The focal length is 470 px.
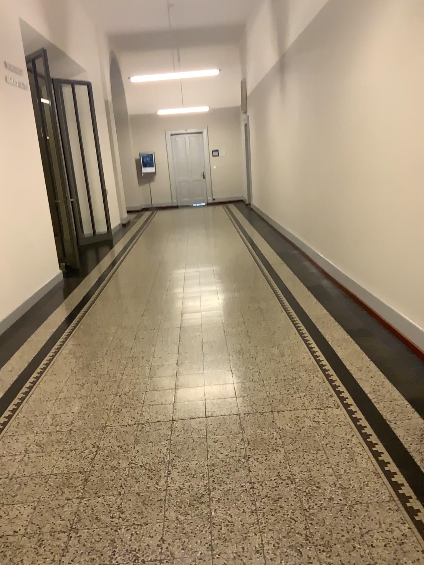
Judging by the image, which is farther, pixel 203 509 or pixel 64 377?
pixel 64 377

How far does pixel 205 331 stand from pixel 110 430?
62.3 inches

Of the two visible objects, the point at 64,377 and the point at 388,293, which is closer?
the point at 64,377

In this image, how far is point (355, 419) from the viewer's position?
2650 mm

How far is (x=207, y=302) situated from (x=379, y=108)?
247 centimetres

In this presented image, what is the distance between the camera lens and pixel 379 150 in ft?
12.5

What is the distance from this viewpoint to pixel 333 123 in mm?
4941

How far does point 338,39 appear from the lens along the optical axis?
469 centimetres

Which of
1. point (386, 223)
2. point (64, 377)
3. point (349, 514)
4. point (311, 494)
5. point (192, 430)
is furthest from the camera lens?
point (386, 223)

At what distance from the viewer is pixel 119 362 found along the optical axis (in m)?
3.69

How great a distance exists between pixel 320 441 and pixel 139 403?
3.87 ft

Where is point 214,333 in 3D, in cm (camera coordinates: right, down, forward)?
(3, 50, 414)

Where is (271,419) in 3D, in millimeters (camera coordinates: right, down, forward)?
(355, 838, 2750)

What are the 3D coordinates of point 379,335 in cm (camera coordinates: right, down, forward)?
(136, 48, 379)

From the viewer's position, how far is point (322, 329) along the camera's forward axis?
13.4ft

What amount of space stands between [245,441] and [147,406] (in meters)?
0.75

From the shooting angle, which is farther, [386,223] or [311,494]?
[386,223]

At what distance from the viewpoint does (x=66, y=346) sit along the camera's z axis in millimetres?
4070

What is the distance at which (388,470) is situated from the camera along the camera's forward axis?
222 cm

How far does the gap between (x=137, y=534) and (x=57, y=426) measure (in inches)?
42.8

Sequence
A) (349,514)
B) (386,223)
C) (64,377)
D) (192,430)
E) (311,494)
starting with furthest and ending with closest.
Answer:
(386,223) > (64,377) > (192,430) > (311,494) > (349,514)

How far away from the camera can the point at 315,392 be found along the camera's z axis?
9.86 feet

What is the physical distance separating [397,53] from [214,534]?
10.9 ft
